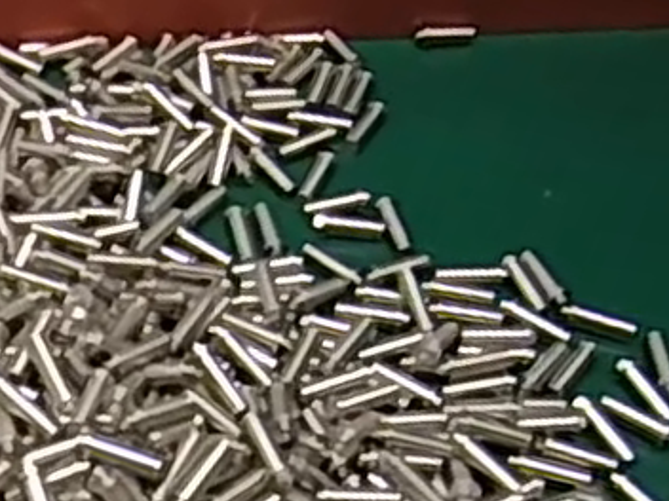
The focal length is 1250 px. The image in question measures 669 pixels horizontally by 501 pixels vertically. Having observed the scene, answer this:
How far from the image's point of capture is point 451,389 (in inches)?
13.53

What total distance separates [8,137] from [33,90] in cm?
2.6

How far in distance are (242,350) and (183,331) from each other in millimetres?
16

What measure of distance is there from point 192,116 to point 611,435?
0.160 m

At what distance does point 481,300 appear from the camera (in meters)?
0.367

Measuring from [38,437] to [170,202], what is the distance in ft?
0.318

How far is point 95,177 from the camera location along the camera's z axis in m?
0.373

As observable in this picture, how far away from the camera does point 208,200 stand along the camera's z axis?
1.251 ft

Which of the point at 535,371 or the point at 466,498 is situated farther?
the point at 535,371

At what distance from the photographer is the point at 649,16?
471 millimetres

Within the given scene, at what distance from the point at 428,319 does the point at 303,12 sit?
13.4 cm

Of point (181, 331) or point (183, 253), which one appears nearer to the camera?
point (181, 331)

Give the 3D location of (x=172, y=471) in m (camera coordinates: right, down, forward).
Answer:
(-0.039, 0.053, 0.298)

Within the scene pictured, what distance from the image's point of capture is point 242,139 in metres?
0.396

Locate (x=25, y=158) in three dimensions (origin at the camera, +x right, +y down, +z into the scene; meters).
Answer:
(-0.094, -0.028, 0.376)

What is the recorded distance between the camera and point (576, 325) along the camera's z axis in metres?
0.364

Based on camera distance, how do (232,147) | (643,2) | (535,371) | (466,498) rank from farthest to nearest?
(643,2) → (232,147) → (535,371) → (466,498)

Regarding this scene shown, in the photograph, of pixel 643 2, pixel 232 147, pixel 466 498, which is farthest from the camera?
pixel 643 2

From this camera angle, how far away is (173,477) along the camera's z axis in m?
0.298

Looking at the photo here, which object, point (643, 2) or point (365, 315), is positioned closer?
point (365, 315)

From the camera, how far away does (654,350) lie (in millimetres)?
363

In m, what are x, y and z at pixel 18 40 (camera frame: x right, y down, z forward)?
(-0.108, -0.072, 0.417)

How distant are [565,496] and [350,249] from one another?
0.100m
